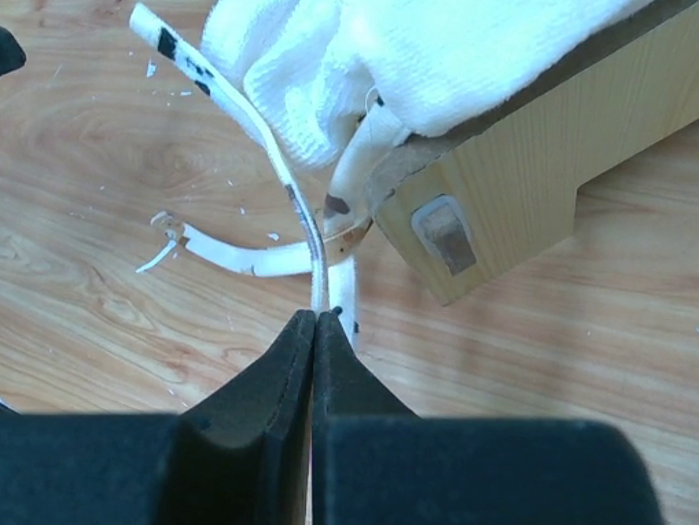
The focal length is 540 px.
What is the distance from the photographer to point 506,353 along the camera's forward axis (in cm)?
21.7

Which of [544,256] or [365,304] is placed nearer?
[544,256]

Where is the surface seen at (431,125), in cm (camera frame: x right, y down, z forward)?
(1.8, -2.9, 11.5)

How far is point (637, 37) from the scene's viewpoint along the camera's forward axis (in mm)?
121

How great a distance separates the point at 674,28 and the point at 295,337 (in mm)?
113

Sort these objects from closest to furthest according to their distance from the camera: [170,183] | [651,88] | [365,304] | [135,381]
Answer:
1. [651,88]
2. [365,304]
3. [135,381]
4. [170,183]

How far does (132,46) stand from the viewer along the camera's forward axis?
365 mm

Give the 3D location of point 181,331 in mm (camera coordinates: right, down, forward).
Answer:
(-87, 36, 275)

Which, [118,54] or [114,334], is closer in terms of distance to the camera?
[114,334]

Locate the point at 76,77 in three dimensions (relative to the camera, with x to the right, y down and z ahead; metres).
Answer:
(-0.197, -0.133, 0.376)

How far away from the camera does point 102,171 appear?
0.335 metres

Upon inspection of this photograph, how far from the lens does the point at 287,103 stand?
0.499 ft

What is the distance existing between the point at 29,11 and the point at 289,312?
36.9 cm

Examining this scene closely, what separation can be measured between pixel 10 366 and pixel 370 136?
289 millimetres

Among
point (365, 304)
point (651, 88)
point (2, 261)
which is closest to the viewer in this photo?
point (651, 88)

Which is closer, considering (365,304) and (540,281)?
(540,281)

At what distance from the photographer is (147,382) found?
0.895ft

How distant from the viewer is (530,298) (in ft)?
0.722

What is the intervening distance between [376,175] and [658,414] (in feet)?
0.461

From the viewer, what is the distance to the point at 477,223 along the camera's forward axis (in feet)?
0.557

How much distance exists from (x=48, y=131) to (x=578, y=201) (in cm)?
34.6

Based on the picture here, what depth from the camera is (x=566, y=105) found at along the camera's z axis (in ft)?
0.435

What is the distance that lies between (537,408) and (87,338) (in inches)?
9.35
